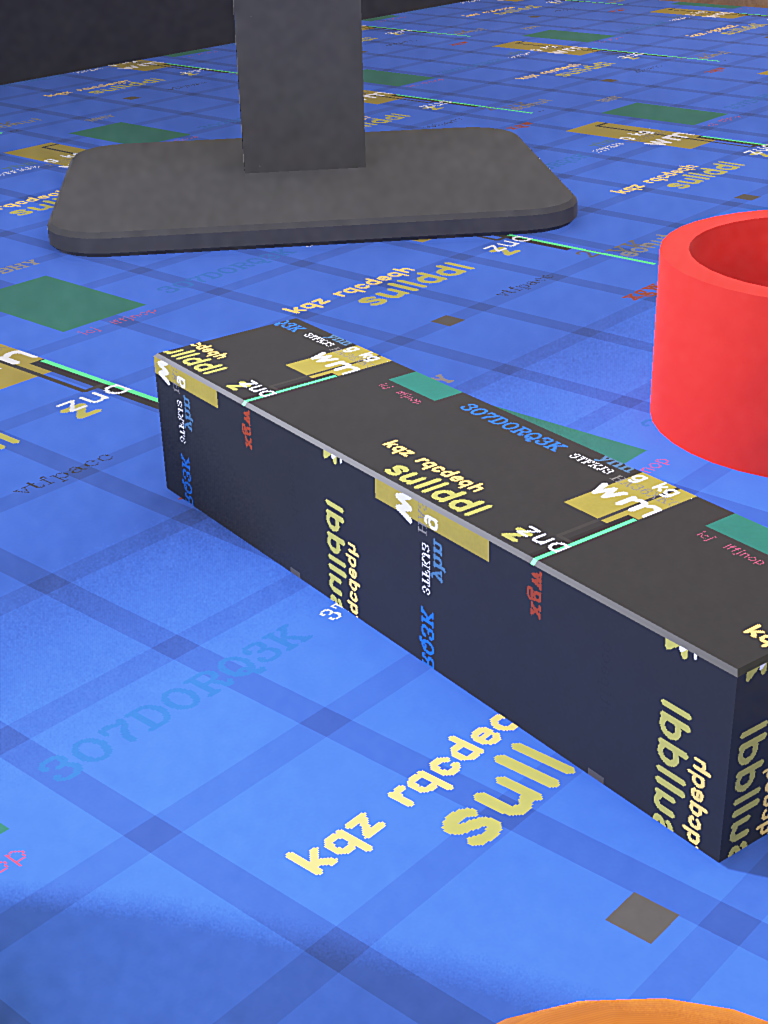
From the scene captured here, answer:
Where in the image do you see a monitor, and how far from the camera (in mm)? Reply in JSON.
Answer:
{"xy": [303, 162], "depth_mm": 655}

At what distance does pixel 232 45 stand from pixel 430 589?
0.86m

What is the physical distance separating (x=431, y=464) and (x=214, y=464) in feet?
0.24

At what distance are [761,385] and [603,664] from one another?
0.468ft

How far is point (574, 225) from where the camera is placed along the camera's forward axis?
59.9 centimetres

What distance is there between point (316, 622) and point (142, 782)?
0.06 meters

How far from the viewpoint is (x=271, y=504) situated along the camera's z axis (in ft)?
1.09

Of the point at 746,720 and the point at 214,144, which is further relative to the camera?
the point at 214,144

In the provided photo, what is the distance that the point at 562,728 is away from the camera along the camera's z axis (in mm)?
265

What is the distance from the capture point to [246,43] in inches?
24.78

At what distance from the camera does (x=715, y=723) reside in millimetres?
231

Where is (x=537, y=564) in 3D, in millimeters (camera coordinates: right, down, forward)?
(27, 9, 258)

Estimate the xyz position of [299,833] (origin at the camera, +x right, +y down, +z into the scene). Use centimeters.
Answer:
(-1.5, 5.6, 25.1)

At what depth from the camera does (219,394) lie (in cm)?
33.8

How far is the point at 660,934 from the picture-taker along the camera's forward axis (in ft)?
0.74

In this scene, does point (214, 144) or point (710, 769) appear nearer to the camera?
point (710, 769)

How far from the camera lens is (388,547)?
297mm
